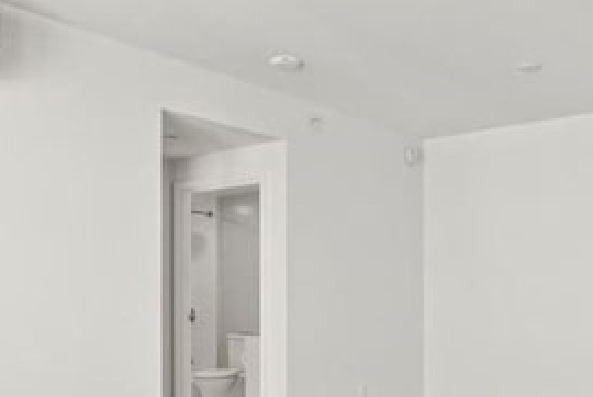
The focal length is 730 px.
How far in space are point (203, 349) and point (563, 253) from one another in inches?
145

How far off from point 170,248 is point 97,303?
192 centimetres

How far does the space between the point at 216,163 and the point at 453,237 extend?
6.98ft

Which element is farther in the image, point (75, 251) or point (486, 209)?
point (486, 209)

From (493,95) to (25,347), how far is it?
133 inches

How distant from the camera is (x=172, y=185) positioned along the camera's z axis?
5688 mm

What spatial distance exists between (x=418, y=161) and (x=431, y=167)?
15 cm

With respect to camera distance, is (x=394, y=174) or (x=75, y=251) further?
(x=394, y=174)

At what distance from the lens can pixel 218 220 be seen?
307 inches

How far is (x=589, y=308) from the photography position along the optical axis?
5386 mm

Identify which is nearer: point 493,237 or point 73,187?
point 73,187

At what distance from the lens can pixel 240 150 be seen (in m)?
5.26

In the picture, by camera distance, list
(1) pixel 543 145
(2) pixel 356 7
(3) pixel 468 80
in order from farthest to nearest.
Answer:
(1) pixel 543 145, (3) pixel 468 80, (2) pixel 356 7

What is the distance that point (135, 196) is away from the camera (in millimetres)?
4014

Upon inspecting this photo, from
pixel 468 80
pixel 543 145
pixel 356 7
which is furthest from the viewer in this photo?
pixel 543 145

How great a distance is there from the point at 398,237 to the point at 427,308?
28.3 inches

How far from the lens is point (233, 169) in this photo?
5298 mm

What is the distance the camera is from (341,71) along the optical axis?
14.9ft

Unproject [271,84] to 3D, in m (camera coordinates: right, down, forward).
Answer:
(-0.16, -0.71, 4.83)

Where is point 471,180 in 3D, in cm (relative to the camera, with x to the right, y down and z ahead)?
(146, -13, 613)

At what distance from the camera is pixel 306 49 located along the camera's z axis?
4147 millimetres

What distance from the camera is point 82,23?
3787 mm

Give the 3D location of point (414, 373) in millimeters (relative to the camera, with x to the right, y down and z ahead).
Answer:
(1001, 1495, 6059)
